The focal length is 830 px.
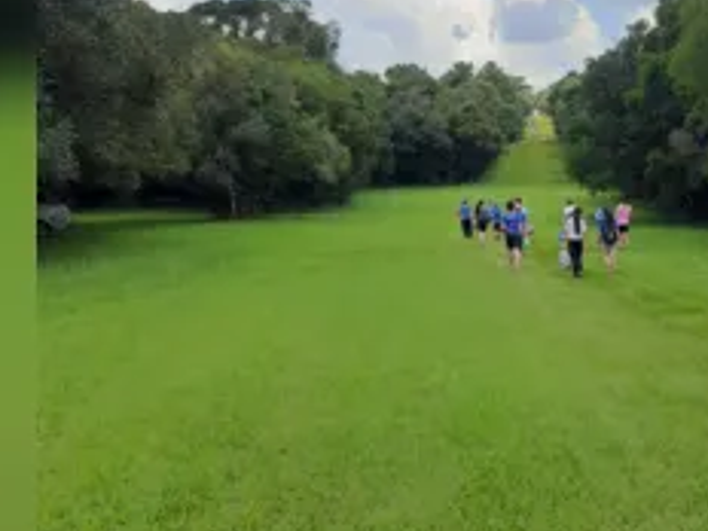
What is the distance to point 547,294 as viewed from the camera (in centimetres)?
884

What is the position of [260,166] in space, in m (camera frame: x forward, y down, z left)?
(21.70, -2.41, 2.03)

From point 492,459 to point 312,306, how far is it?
15.9ft

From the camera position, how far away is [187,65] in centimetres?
1294

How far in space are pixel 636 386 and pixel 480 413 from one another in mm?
1067

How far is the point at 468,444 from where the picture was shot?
159 inches

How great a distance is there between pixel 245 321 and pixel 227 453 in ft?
11.9

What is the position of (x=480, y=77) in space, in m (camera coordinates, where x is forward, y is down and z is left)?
(2.79, -0.62, -0.46)

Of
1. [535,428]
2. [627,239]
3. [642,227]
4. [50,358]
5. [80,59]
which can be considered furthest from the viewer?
[642,227]

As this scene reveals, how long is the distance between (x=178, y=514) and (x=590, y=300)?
19.5 feet

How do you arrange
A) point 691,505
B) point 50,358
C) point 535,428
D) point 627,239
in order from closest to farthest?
1. point 691,505
2. point 535,428
3. point 50,358
4. point 627,239

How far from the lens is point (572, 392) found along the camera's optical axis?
485 cm

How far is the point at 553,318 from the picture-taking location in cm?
738

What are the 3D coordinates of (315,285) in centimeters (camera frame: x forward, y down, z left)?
(1001, 27, 32)

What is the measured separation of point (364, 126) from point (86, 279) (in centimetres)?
1431

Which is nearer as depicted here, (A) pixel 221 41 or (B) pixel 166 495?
(B) pixel 166 495

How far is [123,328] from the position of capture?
24.1ft

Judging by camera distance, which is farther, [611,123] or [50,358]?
[611,123]

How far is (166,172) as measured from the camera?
12.8 m

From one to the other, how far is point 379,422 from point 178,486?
126 centimetres

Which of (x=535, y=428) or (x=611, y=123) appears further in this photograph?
(x=611, y=123)

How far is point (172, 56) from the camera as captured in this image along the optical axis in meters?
11.8

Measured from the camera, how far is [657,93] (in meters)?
18.1
